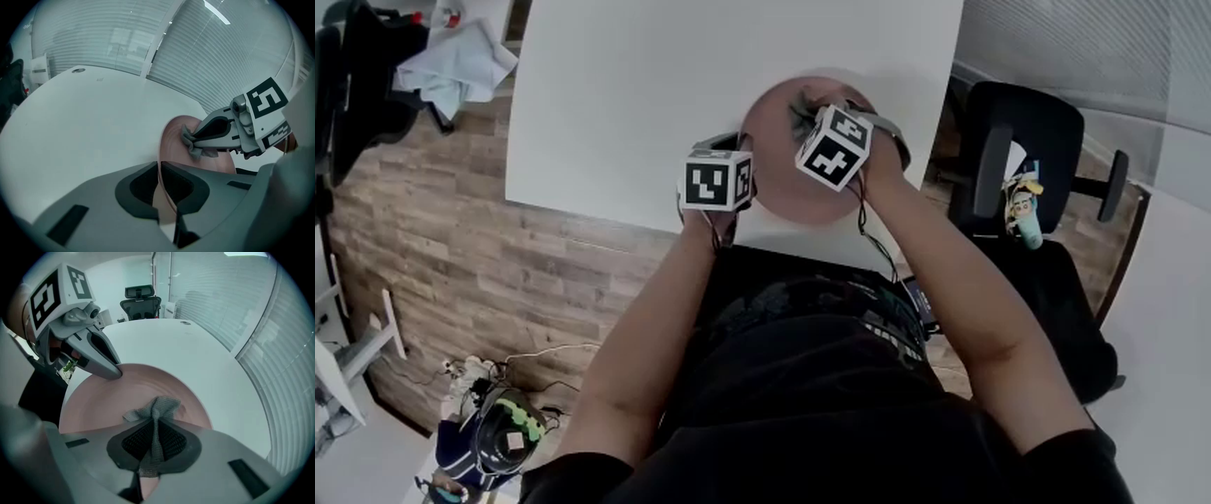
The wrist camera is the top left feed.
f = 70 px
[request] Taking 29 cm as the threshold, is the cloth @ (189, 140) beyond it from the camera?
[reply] no
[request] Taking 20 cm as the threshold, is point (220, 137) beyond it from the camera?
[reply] no
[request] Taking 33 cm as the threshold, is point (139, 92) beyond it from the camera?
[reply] no
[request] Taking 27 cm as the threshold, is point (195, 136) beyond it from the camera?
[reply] no
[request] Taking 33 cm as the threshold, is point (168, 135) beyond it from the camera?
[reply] no
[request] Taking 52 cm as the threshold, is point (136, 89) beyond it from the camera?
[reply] no
